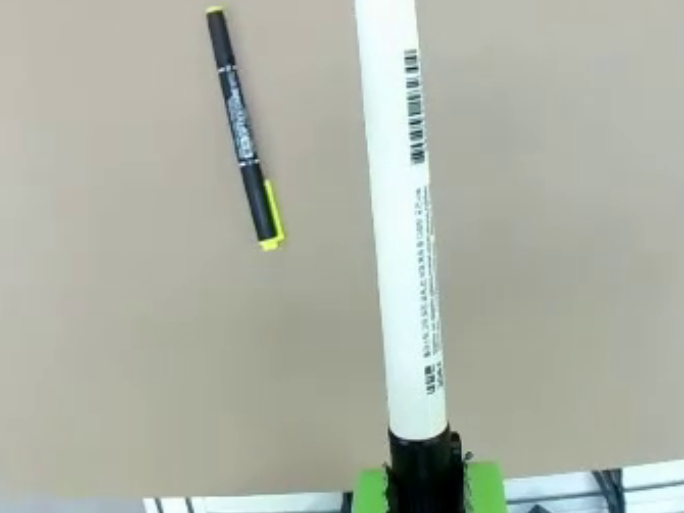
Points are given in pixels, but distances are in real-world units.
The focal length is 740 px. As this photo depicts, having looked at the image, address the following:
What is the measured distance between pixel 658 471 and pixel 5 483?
501 mm

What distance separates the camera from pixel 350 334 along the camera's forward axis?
40.9 centimetres

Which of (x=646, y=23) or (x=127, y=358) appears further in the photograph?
(x=127, y=358)

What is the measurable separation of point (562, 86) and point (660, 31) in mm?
62

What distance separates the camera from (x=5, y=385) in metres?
0.454

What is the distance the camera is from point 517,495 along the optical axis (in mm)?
565

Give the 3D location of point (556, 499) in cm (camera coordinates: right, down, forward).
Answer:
(17.4, 19.7, 56.2)

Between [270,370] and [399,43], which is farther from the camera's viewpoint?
[270,370]

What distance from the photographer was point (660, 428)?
0.391m

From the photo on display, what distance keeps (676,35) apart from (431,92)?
134 mm

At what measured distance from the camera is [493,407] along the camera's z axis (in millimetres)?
404

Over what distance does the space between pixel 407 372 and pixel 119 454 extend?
1.219ft

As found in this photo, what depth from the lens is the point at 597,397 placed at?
393 mm

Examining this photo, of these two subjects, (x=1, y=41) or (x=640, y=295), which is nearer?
(x=640, y=295)

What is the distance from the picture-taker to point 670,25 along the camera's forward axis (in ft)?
1.142

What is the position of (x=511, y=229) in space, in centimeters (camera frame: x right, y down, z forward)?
(8.9, -1.4, 38.3)

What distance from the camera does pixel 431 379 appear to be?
0.129 m

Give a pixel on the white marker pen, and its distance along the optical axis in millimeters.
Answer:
(403, 184), 118 millimeters
